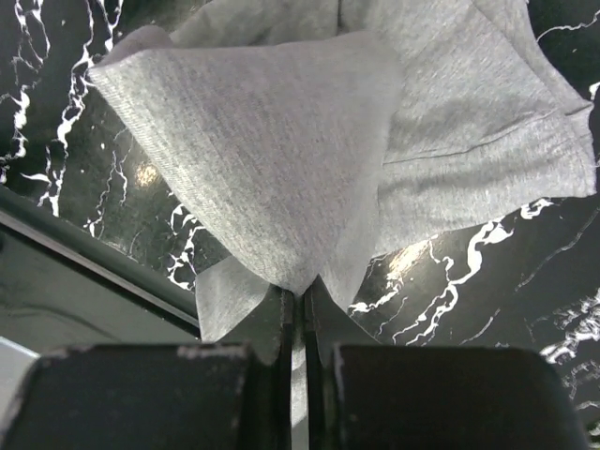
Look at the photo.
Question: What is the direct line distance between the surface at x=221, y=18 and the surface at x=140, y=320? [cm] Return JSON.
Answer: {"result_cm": 27.3}

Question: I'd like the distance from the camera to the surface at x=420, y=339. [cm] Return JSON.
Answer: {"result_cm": 34.5}

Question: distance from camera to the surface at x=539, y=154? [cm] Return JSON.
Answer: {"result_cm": 25.5}

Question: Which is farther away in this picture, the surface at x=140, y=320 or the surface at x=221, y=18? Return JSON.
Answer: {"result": "surface at x=140, y=320"}

